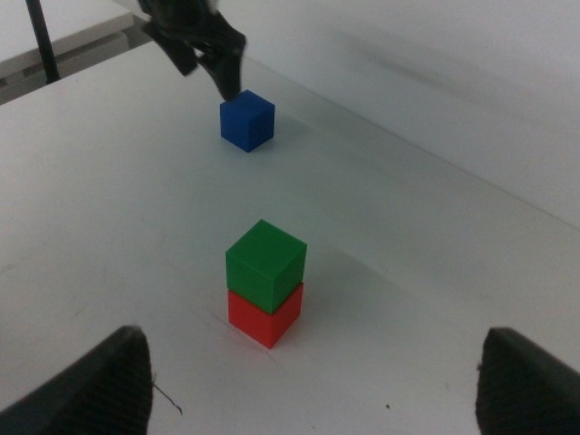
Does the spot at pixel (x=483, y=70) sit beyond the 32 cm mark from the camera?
yes
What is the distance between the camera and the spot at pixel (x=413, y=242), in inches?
24.4 in
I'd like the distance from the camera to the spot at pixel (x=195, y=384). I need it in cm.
47.5 cm
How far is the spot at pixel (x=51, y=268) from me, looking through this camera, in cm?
55.1 cm
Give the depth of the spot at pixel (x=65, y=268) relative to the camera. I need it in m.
0.552 m
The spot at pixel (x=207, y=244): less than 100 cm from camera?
yes
